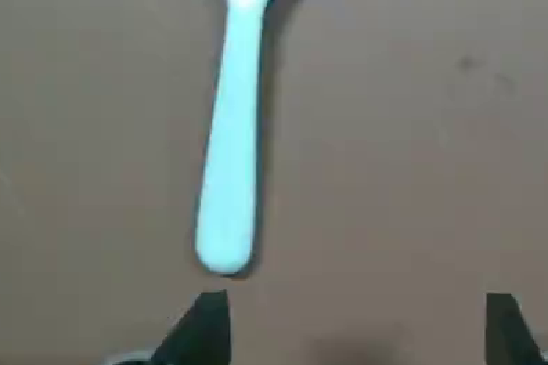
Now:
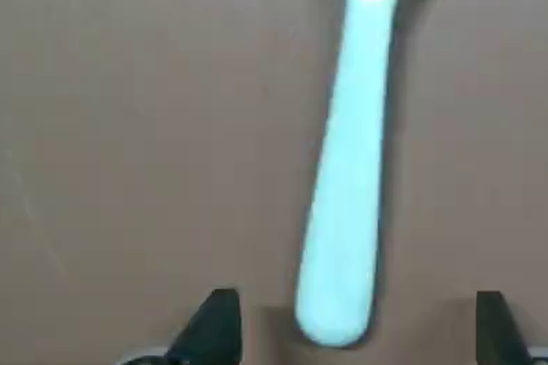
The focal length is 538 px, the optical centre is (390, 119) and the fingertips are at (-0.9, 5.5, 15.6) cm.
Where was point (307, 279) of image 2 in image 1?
[204, 222]
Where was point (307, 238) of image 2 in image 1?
[203, 190]
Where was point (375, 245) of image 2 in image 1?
[255, 195]
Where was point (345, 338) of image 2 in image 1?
[232, 267]
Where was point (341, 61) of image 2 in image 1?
[221, 55]
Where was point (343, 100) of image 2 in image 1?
[226, 87]
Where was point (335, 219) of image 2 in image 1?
[223, 175]
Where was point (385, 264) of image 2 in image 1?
[263, 211]
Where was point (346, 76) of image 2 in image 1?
[228, 67]
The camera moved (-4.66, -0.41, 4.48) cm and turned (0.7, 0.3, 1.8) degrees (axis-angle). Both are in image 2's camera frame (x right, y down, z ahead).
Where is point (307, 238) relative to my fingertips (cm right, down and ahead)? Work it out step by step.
Same point in image 1: (203, 190)
Lens distortion: small
Corrected for the turn = (203, 190) rotated by (-0.7, -0.3, -1.8) degrees = (202, 203)
Disparity in x = 202 − 307 = -105 px
Pixels from centre = 202 − 390 = -188 px
Depth = (focal length × move right − pixels from centre × move ahead) / disparity = (538 × (-4.66) − (-188) × 4.48) / (-105) = (-2507.08 − (-842.24)) / (-105) = -1664.84 / (-105) = 15.9 cm
Right of the camera = (x − centre x) × depth / focal length = (307 − 390) × 15.9 / 538 = -2.5 cm
Down from the camera = (y − centre y) × depth / focal length = (238 − 119) × 15.9 / 538 = 3.5 cm
From the fingertips = (right, down, depth) − fingertips = (-2.5, 3.5, 15.9) − (-0.9, 5.5, 15.6) = (-1.6, -2.0, 0.3) cm
Between the fingers? no
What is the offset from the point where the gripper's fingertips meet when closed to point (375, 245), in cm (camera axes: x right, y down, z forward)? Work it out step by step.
Same point in image 1: (255, 195)
Lens distortion: small
Corrected for the turn = (255, 195) rotated by (-0.7, -0.3, -1.8) degrees = (254, 206)
Disparity in x = 254 − 375 = -121 px
Pixels from centre = 254 − 390 = -136 px
Depth = (focal length × move right − pixels from centre × move ahead) / disparity = (538 × (-4.66) − (-136) × 4.48) / (-121) = (-2507.08 − (-609.28)) / (-121) = -1897.8 / (-121) = 15.7 cm
Right of the camera = (x − centre x) × depth / focal length = (375 − 390) × 15.7 / 538 = -0.4 cm
Down from the camera = (y − centre y) × depth / focal length = (245 − 119) × 15.7 / 538 = 3.7 cm
From the fingertips = (right, down, depth) − fingertips = (-0.4, 3.7, 15.7) − (-0.9, 5.5, 15.6) = (0.5, -1.8, 0.1) cm
Between the fingers? maybe
